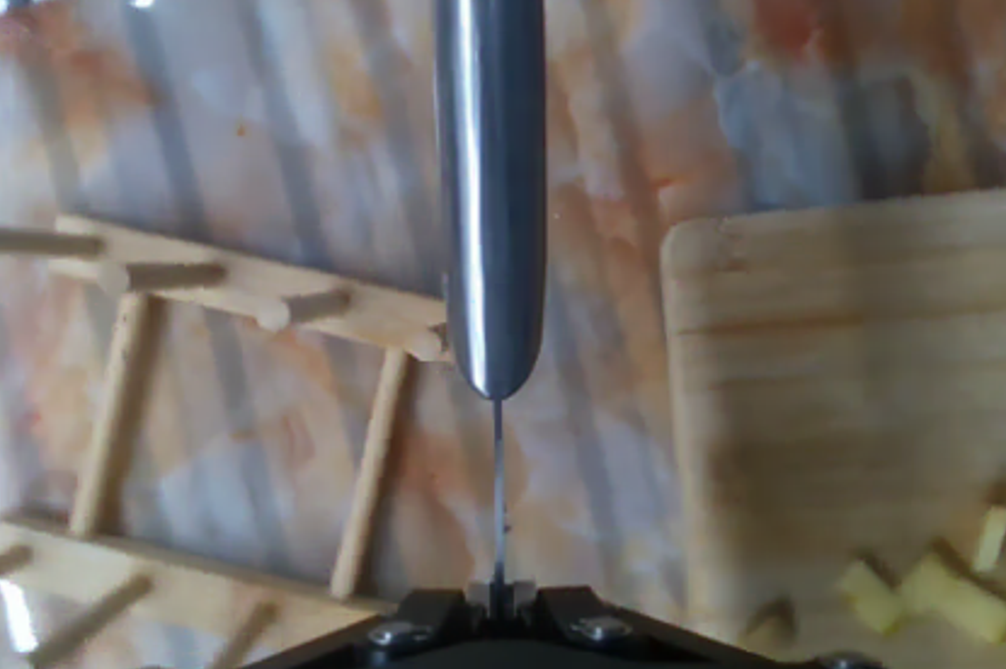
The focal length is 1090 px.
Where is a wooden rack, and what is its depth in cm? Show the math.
Pixel: (69, 558)
Endpoints: (122, 613), (209, 248)
Size in the image = sqrt((209 - 122)^2 + (613 - 248)^2) = 375 px
Actual size ≈ 13.4 cm
Distance = focal length * actual size / size in the image = 1090 * 13.4 / 375 = 38.9 cm
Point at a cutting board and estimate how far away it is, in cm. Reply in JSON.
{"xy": [946, 352], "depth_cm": 37.5}
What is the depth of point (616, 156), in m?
0.392
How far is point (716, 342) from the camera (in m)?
0.377
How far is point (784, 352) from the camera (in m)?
0.376
